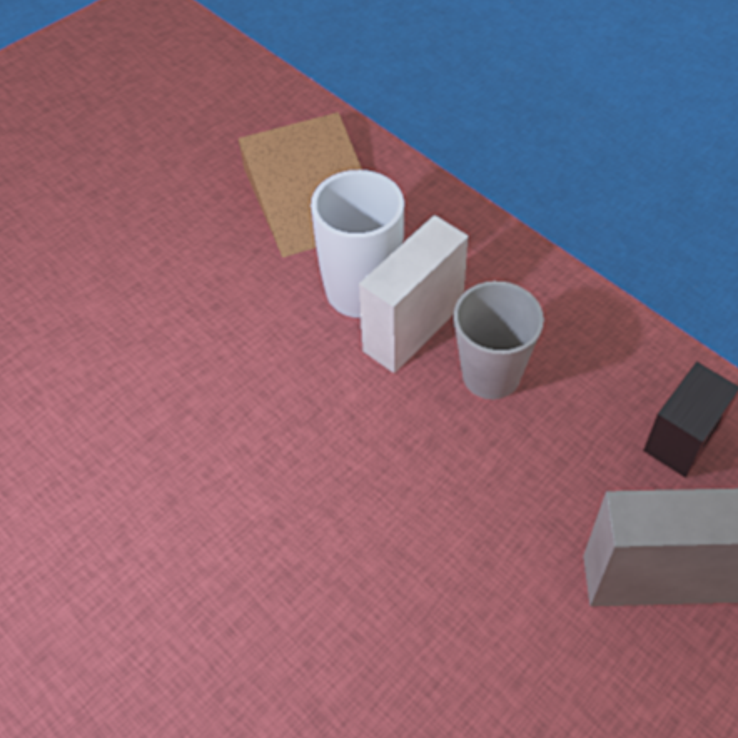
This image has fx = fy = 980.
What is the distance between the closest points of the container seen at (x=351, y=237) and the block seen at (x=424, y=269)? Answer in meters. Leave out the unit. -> 0.011
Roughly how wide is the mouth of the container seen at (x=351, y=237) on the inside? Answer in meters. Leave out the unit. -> 0.084
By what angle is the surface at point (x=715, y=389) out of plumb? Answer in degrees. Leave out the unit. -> 90
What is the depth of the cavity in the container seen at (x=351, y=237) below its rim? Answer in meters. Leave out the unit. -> 0.132
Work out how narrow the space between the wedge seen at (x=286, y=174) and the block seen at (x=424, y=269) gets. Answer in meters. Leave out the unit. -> 0.104
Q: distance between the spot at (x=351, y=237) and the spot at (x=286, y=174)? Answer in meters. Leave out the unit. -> 0.241
